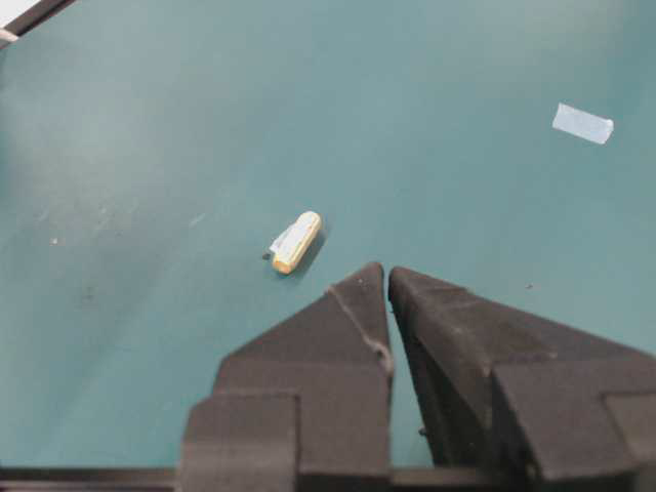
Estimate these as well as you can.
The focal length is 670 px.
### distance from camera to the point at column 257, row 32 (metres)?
That's 0.275 m.

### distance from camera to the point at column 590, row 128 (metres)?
That's 0.292 m.

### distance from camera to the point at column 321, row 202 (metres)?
That's 0.233 m.

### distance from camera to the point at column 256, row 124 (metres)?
That's 0.246 m.

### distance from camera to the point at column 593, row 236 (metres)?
That's 0.256 m.

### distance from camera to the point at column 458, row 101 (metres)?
That's 0.281 m.

